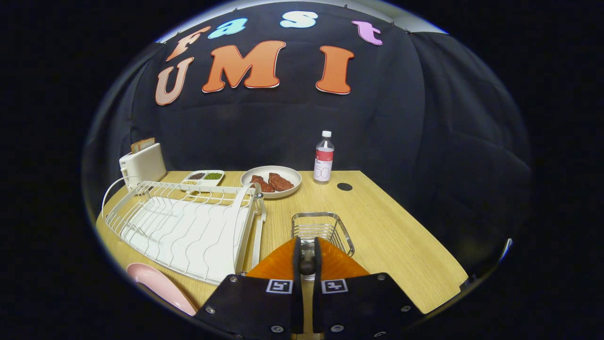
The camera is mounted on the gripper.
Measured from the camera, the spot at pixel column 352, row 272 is 79 mm away.
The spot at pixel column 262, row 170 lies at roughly 547 mm from the camera.
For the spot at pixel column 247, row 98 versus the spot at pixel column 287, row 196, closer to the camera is the spot at pixel column 287, row 196.
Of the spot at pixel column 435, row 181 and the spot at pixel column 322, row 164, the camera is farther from the spot at pixel column 435, row 181.
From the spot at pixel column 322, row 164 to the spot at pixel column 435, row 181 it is 602 mm.
